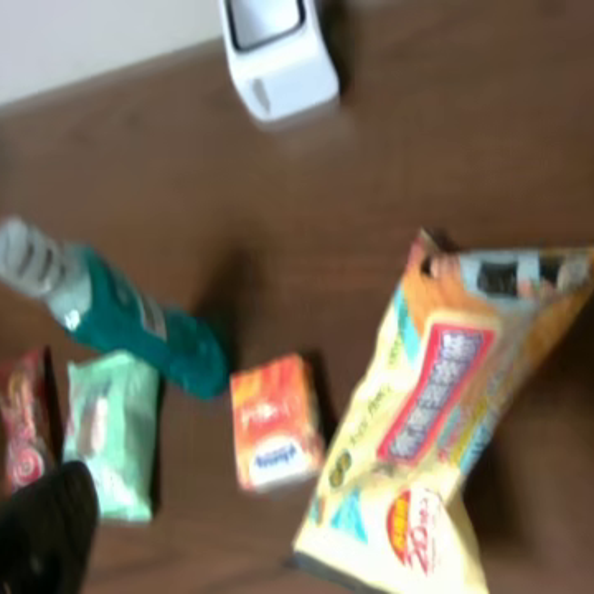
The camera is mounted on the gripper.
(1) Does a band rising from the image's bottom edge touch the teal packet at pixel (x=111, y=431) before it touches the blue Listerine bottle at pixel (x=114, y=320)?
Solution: Yes.
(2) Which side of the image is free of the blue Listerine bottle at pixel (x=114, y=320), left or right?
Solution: Right.
